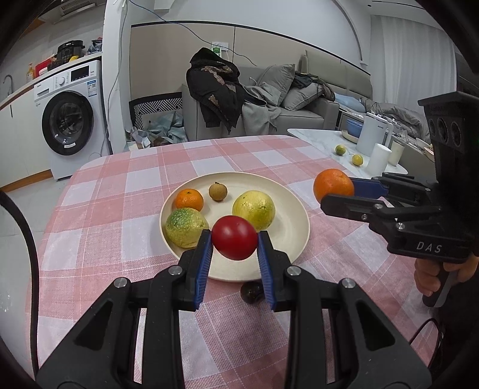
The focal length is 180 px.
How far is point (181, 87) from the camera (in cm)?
152.6
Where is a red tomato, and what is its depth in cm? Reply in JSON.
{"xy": [233, 237], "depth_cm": 11.0}
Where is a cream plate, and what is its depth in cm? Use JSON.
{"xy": [288, 231], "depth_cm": 24.1}
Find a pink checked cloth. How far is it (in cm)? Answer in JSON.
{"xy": [102, 234], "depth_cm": 20.9}
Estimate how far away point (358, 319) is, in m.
0.042
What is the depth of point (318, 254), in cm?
21.4
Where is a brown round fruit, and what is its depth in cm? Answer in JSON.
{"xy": [217, 191], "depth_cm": 27.7}
